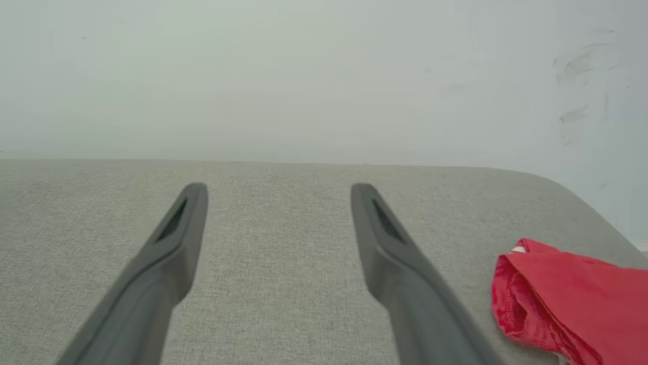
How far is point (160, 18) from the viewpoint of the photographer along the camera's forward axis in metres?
0.568

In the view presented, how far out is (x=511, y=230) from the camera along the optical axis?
0.417m

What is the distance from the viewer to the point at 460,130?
0.690 metres

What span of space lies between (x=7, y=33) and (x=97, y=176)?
1.250 ft

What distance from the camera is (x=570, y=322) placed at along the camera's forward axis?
27.0cm

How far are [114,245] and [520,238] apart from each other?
0.421 metres

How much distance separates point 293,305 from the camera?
0.985 ft

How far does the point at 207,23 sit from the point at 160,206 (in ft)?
1.116

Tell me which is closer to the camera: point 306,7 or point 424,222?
point 424,222

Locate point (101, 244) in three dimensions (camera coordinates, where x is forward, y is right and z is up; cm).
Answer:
(34.4, -22.7, -6.4)

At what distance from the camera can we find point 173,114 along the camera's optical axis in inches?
25.65

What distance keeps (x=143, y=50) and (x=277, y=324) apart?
1.773 ft

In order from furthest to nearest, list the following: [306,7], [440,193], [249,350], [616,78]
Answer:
1. [616,78]
2. [306,7]
3. [440,193]
4. [249,350]

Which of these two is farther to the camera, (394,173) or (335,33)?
(335,33)

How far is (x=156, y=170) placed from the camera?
0.492 m

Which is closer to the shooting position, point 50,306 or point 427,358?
point 427,358

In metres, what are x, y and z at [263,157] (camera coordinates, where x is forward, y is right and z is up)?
(0.700, -0.118, 0.050)

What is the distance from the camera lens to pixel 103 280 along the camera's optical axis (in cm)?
30.6

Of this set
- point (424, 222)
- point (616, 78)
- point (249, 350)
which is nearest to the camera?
point (249, 350)

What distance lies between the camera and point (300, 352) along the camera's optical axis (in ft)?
0.880

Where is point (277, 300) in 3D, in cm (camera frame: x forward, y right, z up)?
(30.4, -3.9, -9.9)

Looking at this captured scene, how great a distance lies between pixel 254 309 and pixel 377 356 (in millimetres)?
100

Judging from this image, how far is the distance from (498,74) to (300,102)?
0.336m
